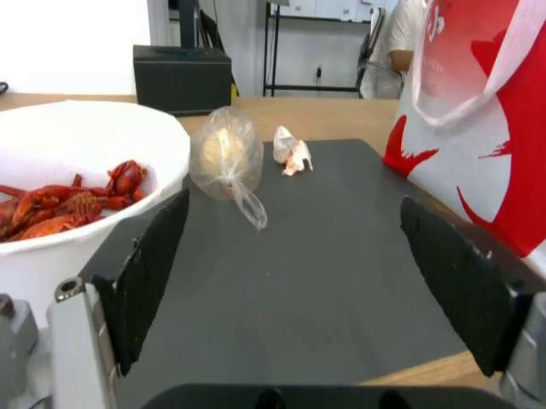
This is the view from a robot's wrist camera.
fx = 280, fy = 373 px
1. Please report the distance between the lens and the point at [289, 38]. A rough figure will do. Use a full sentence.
In camera coordinates, the point at [289, 38] has a depth of 3376 millimetres.
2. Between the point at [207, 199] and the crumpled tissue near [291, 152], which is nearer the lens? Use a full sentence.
Of the crumpled tissue near [291, 152] and the point at [207, 199], the one in front from the camera's view is the point at [207, 199].
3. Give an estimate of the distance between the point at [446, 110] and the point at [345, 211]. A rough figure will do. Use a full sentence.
The point at [345, 211] lies at a distance from the point at [446, 110] of about 165 millimetres.
